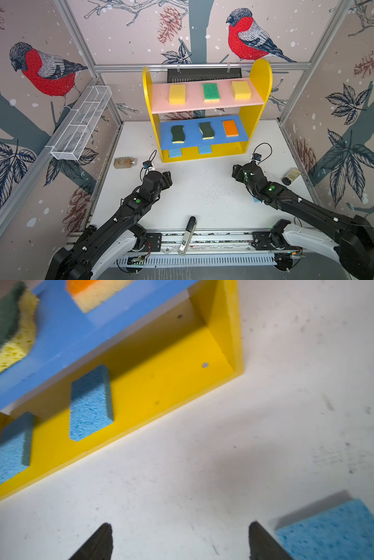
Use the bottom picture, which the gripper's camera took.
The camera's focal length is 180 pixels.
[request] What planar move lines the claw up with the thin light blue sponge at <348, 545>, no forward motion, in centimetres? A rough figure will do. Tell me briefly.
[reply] Correction is 14 cm right and 6 cm down.
